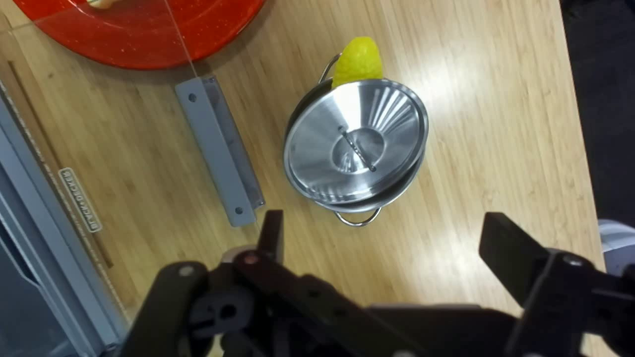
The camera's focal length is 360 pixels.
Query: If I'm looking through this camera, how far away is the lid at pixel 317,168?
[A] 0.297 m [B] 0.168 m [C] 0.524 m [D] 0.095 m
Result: [A] 0.297 m
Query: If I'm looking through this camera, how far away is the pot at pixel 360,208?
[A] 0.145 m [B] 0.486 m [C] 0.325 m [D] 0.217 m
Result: [C] 0.325 m
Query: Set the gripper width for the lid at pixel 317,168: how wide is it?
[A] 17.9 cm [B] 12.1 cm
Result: [B] 12.1 cm
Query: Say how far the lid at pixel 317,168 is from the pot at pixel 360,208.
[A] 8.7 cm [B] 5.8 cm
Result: [B] 5.8 cm
